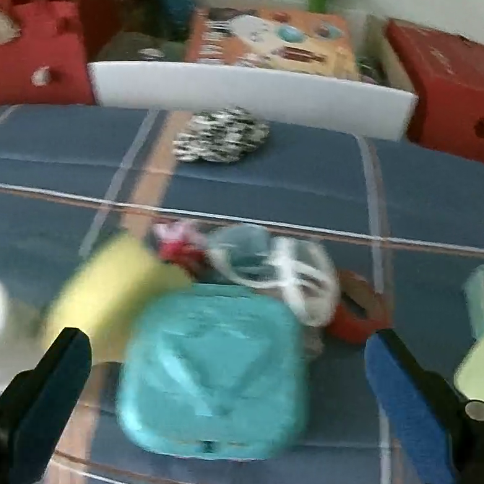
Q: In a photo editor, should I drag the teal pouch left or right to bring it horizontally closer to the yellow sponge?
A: left
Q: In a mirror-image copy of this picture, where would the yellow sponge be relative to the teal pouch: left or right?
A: right
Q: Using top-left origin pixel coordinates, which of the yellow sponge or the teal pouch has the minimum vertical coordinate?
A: the yellow sponge
